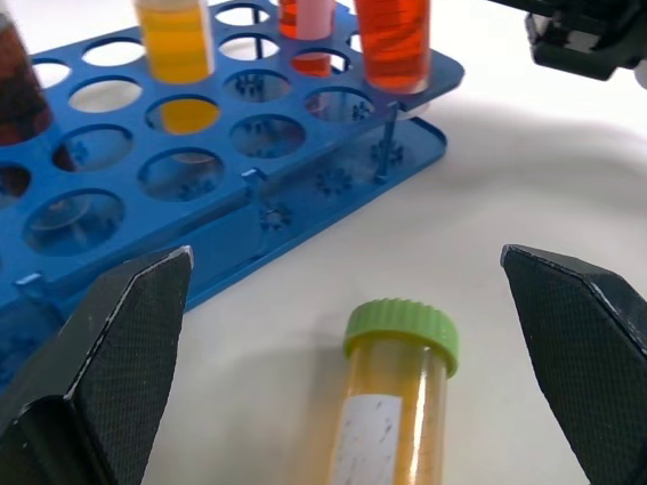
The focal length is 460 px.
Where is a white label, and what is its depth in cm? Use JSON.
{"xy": [365, 457], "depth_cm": 11.2}
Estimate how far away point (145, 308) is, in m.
0.075
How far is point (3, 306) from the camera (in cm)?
11.4
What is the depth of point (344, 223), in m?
0.193
